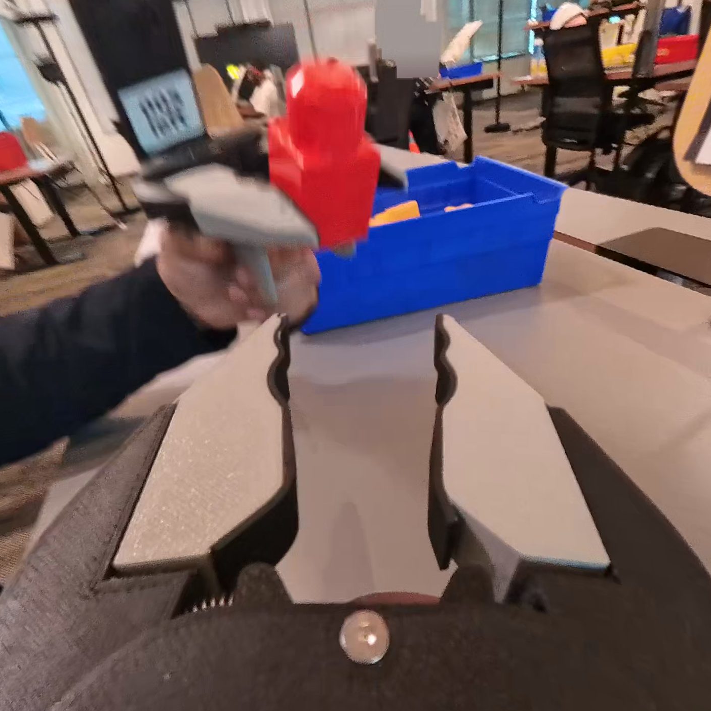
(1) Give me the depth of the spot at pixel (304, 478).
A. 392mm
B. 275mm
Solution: B
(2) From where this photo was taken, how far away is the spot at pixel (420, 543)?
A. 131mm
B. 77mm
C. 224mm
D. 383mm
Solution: C
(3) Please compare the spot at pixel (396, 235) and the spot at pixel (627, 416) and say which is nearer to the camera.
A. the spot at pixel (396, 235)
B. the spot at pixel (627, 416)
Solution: B
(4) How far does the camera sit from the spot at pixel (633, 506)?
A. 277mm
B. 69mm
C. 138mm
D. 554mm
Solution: B
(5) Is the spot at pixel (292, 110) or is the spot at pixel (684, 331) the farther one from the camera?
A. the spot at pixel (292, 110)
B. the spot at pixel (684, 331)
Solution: B
